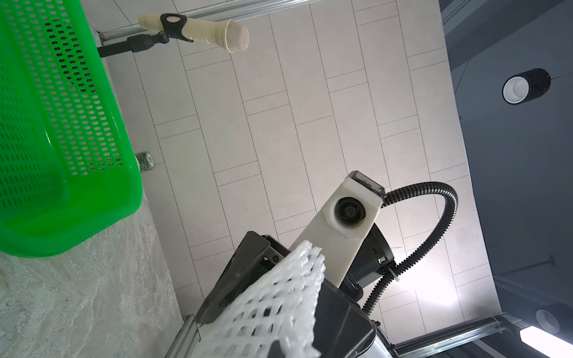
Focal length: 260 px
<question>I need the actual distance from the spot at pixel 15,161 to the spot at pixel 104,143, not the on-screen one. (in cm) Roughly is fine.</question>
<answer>10cm</answer>
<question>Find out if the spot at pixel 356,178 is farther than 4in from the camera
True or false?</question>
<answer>true</answer>
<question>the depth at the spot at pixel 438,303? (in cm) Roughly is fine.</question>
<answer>75cm</answer>
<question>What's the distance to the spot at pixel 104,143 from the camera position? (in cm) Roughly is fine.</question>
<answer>38cm</answer>
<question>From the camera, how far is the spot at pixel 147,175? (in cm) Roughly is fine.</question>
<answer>68cm</answer>
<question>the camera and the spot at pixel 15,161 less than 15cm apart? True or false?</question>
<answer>false</answer>
